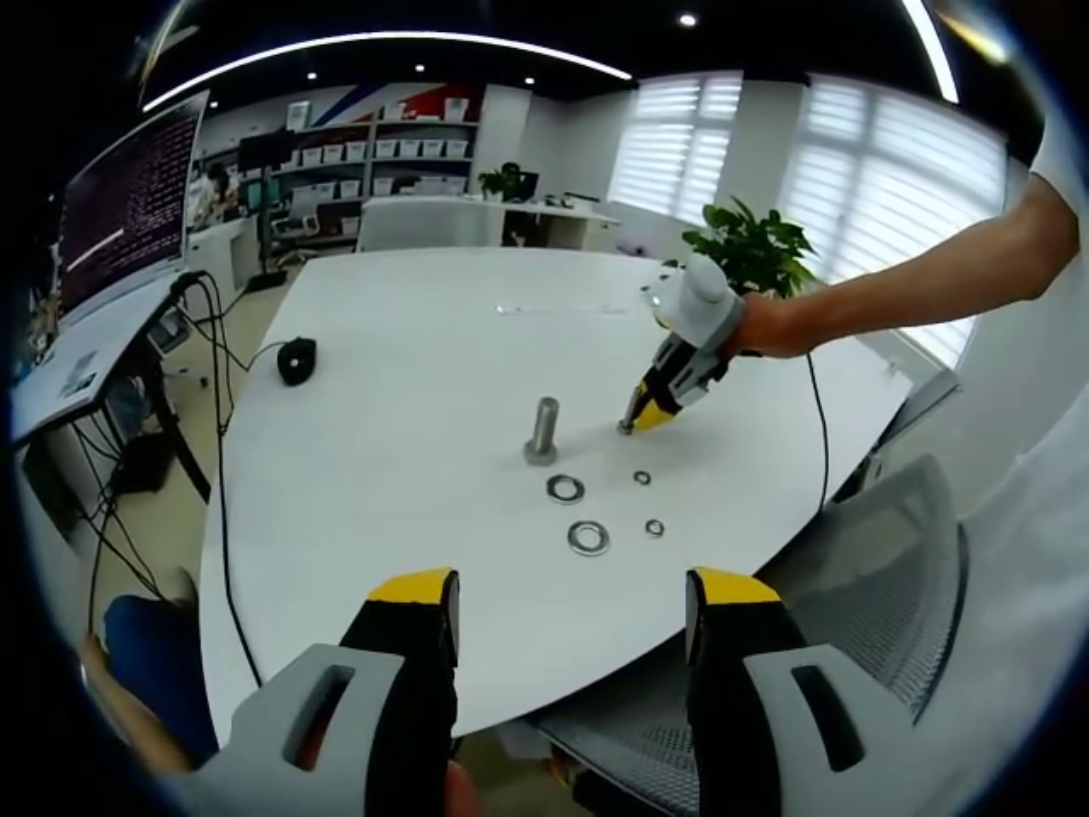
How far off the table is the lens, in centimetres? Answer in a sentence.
It's 25.6 cm up.
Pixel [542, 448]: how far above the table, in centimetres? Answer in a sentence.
It's 1.8 cm up.
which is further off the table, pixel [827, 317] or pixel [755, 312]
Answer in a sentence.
Pixel [827, 317] is higher.
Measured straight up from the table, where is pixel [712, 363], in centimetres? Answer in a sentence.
Its height is 12.8 cm.
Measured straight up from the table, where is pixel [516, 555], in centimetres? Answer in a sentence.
Its height is 0.0 cm.
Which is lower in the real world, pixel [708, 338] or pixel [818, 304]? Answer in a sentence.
It's pixel [708, 338].
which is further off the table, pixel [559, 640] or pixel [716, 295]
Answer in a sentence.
Pixel [716, 295] is higher.
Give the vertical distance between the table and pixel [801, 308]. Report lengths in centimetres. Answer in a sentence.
It's 21.3 cm up.
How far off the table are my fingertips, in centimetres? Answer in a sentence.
I'd estimate 14.2 cm.
